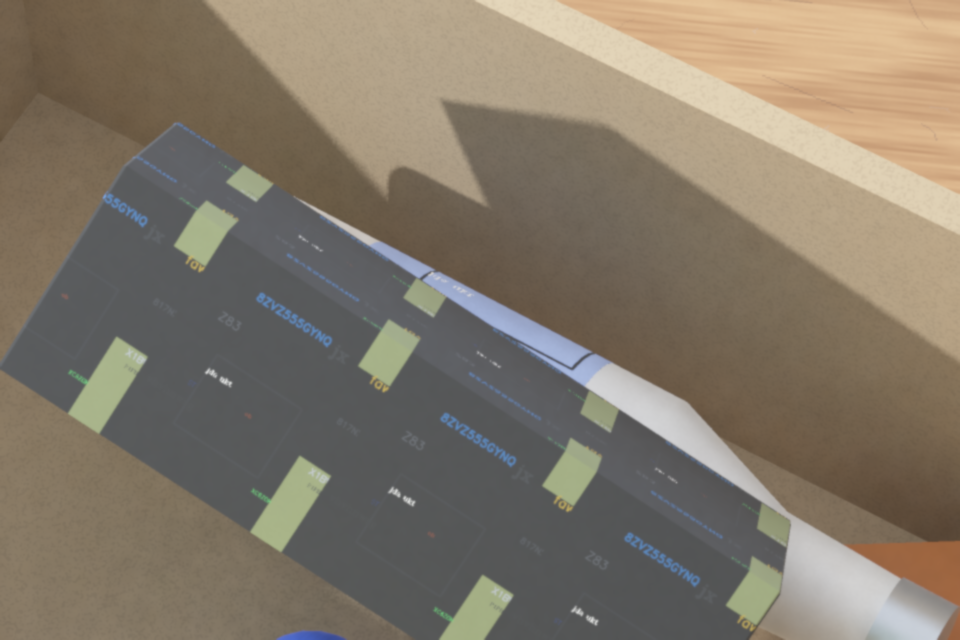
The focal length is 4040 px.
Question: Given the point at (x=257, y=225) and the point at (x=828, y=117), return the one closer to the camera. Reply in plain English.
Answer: It looks like the point at (x=257, y=225) is nearer.

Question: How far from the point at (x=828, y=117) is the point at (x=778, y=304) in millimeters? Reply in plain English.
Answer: It's about 155 millimetres.

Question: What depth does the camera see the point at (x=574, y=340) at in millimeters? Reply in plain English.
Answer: 1204 millimetres.

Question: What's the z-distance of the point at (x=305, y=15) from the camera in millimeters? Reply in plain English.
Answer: It's about 1135 millimetres away.

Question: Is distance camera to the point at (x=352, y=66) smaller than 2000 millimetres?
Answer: yes

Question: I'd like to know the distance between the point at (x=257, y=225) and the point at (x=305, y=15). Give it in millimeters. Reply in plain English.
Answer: Just about 117 millimetres.

